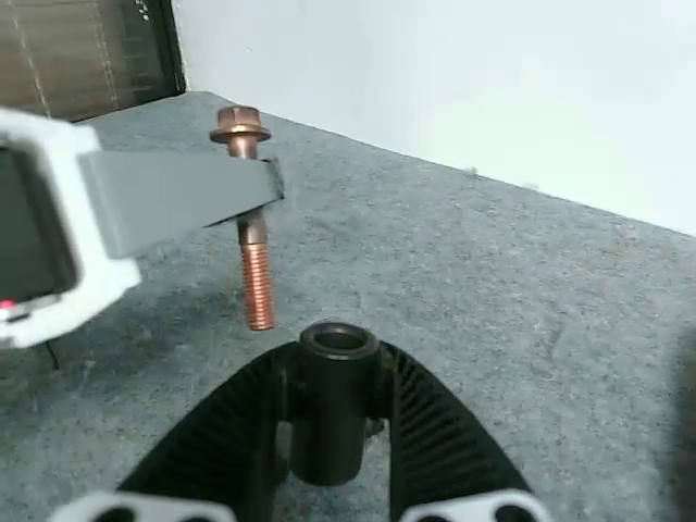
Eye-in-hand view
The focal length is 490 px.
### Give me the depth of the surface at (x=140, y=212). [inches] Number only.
4.3

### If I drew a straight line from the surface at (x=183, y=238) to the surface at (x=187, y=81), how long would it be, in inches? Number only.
16.0

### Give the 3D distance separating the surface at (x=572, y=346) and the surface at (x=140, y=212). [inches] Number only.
10.3

